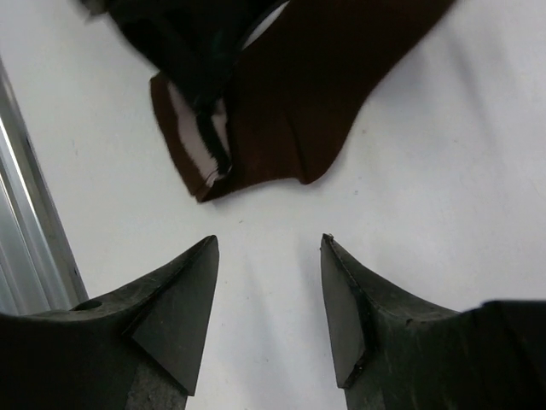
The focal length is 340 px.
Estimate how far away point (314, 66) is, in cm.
21.7
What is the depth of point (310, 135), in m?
0.222
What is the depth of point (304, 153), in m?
0.223
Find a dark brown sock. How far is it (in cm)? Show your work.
Location: (300, 84)
Edges: (278, 19), (345, 137)
Apparent size = √((345 - 278)² + (137 - 19)²) = 136 px
True size ≈ 8.8 cm
Distance from the camera = focal length · true size / apparent size = 340 · 8.8 / 136 = 22.0 cm
